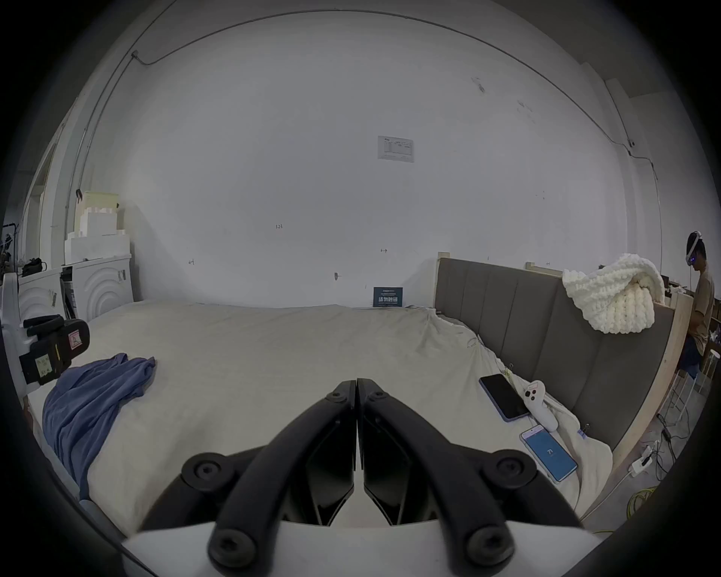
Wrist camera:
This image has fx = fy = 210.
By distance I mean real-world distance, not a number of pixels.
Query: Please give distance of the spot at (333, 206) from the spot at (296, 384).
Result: That's roughly 0.967 m.
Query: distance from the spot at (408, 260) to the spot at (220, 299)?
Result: I'd say 1.204 m.
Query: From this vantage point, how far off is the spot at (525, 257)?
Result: 1.314 m, roughly.
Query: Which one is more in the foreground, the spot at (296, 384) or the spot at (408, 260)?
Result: I'd say the spot at (296, 384).
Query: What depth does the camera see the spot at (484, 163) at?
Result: 1.155 m, roughly.
